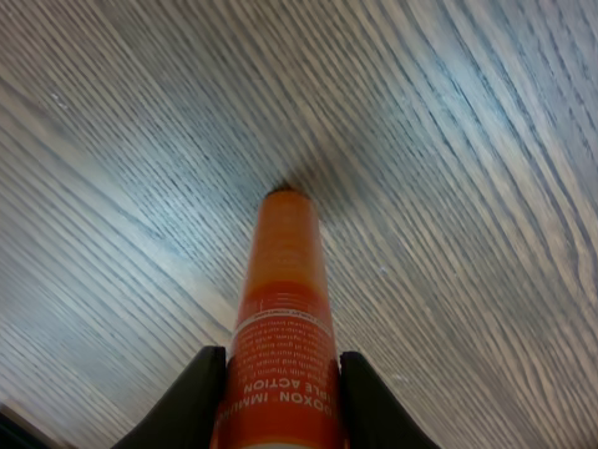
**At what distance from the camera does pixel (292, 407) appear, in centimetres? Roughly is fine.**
7 cm

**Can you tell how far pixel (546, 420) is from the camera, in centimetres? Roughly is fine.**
22 cm

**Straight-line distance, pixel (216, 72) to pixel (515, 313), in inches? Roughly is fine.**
7 in

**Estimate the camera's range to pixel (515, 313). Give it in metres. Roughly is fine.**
0.19 m

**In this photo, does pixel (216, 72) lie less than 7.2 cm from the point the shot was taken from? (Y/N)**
N

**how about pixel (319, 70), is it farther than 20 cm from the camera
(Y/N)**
N

